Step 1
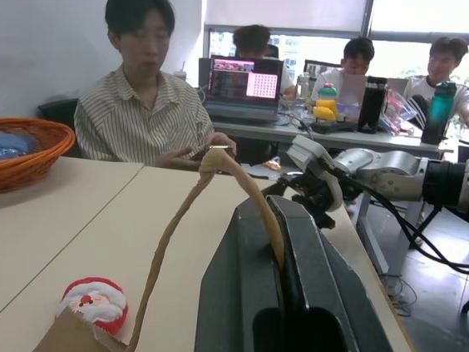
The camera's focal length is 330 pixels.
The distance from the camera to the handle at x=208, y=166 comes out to 9.2 centimeters.
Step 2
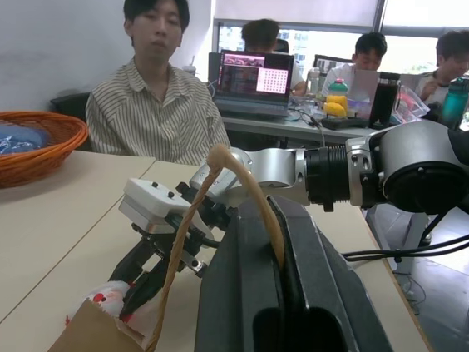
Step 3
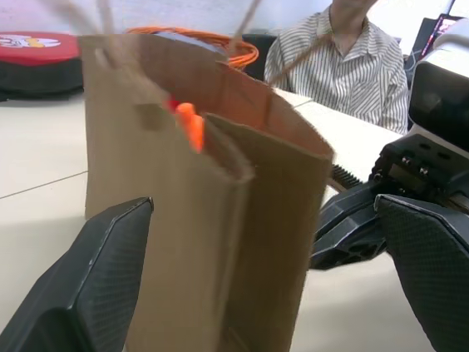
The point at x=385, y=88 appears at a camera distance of 92.6 centimeters.
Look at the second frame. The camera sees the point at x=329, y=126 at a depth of 121.1 centimeters.
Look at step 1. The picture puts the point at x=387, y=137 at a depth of 122.1 centimeters.
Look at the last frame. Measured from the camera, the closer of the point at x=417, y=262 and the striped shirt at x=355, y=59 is the point at x=417, y=262.
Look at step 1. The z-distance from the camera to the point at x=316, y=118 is 133.5 centimeters.
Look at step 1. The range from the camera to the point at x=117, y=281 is 39.2 centimeters.
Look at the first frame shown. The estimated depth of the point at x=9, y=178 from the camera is 55.6 centimeters.
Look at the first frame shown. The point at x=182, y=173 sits 80.0 centimeters from the camera.
